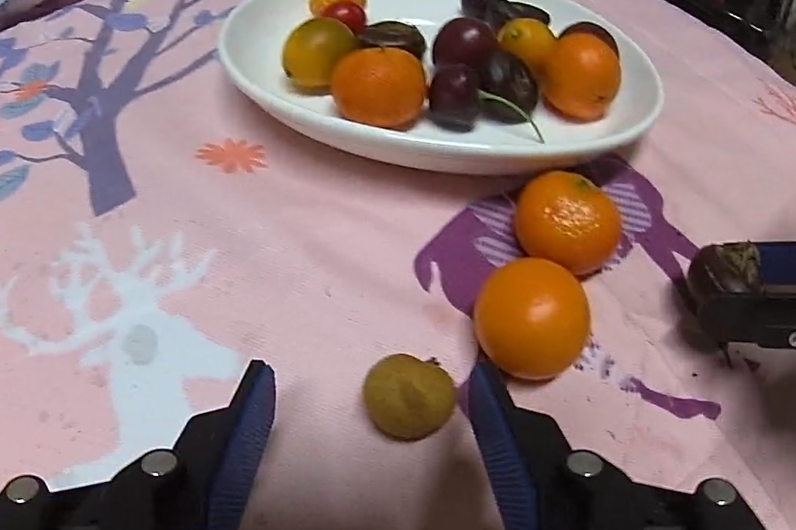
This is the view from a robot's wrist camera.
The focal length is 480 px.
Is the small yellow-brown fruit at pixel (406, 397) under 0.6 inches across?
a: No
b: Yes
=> a
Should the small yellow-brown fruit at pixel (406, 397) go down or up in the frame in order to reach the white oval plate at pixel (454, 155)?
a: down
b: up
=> b
